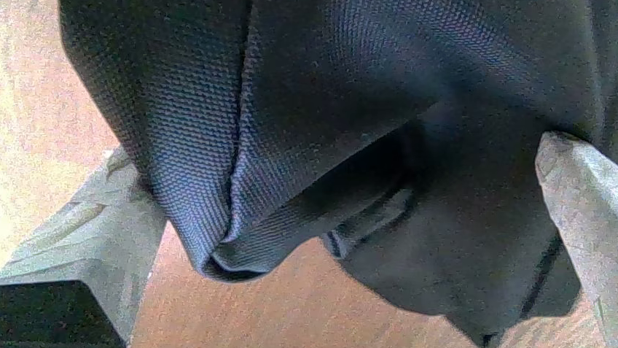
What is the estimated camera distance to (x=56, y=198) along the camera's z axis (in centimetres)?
47.6

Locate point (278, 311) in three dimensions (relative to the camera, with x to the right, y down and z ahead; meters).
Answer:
(-0.035, 0.160, 0.562)

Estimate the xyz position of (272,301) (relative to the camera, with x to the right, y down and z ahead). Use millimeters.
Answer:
(-41, 147, 553)

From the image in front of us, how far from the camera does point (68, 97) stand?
0.421m

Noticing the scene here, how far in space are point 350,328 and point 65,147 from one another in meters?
0.374

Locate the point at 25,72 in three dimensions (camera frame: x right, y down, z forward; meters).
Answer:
(-0.246, -0.088, 0.410)

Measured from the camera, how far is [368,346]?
59.5cm

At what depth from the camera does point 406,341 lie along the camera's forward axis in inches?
23.23

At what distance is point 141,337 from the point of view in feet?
1.899

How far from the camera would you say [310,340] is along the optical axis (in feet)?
1.929

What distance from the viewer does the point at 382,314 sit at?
56.4 cm

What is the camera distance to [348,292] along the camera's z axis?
0.546 meters

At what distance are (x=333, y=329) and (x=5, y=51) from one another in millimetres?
447

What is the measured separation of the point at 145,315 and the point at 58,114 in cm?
25.4

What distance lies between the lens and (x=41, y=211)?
486 millimetres
